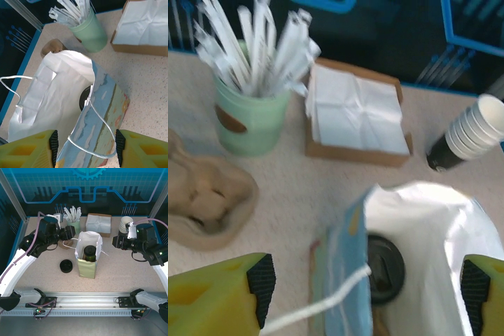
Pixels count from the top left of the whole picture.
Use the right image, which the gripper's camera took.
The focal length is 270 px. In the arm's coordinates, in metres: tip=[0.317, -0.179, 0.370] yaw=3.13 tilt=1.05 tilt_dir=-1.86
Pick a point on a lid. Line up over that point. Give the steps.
Lid: pixel (385, 270)
Spot straight below the gripper: (258, 305)
Error right in the picture ≈ 0.131 m
Error up in the picture ≈ 0.040 m
Picture right, in the arm's axes = (cos(yaw), sin(yaw)) = (cos(3.13), sin(3.13)) = (-1.000, 0.012)
Picture up, in the arm's axes = (-sin(yaw), cos(yaw)) = (-0.012, -1.000)
Move = error right * picture right + error up * picture up = 0.131 * (-1.000, 0.012) + 0.040 * (-0.012, -1.000) = (-0.131, -0.038) m
Goal = tip + move = (0.317, -0.179) + (-0.131, -0.038) = (0.186, -0.217) m
Length of the move = sqrt((-0.131)^2 + (-0.038)^2) = 0.136 m
Lined up already (within 0.02 m)? 0.136 >= 0.02, so no
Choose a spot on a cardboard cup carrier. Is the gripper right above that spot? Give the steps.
Cardboard cup carrier: pixel (194, 189)
Spot straight below the gripper: (258, 305)
Error right in the picture ≈ -0.113 m
Error up in the picture ≈ 0.136 m
Picture right, in the arm's axes = (cos(yaw), sin(yaw)) = (cos(3.13), sin(3.13)) = (-1.000, 0.012)
Picture up, in the arm's axes = (-sin(yaw), cos(yaw)) = (-0.012, -1.000)
Move = error right * picture right + error up * picture up = -0.113 * (-1.000, 0.012) + 0.136 * (-0.012, -1.000) = (0.111, -0.137) m
Goal = tip + move = (0.317, -0.179) + (0.111, -0.137) = (0.428, -0.316) m
Length of the move = sqrt(0.111^2 + (-0.137)^2) = 0.176 m
Lined up (within 0.02 m)? 0.176 >= 0.02, so no
